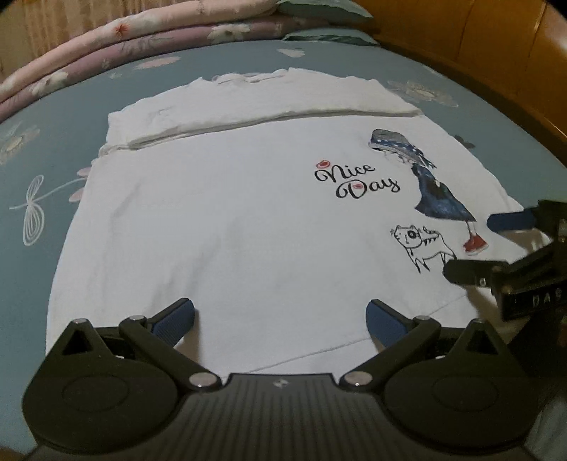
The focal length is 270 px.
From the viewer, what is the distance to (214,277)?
6.36 inches

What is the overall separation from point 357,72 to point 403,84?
0.11 meters

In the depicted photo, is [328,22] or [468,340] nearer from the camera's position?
[468,340]

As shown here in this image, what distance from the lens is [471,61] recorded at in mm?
519

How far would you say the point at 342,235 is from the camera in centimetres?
18.7

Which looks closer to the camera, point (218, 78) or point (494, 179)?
point (494, 179)

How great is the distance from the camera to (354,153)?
0.845 feet

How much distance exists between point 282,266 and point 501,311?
0.15 metres

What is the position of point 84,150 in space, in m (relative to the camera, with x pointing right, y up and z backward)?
(-0.264, 0.121, -0.270)

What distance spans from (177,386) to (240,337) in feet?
0.27

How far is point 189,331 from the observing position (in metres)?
0.14

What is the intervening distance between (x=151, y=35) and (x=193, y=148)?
0.88 metres

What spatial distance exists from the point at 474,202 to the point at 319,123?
200mm

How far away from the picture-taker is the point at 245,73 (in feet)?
1.44

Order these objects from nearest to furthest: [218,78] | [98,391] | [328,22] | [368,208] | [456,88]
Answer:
[98,391], [368,208], [218,78], [456,88], [328,22]

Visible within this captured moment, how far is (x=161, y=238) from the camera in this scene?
179 mm

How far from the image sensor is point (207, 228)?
186mm

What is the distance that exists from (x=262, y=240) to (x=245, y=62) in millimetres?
533

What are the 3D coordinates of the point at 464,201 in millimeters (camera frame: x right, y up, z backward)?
(187, 39, -221)

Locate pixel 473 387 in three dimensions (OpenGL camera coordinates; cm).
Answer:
(4.9, -3.8, -4.6)

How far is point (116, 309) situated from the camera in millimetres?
141

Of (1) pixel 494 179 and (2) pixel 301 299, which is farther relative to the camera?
(1) pixel 494 179

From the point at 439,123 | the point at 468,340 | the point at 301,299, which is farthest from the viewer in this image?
the point at 439,123
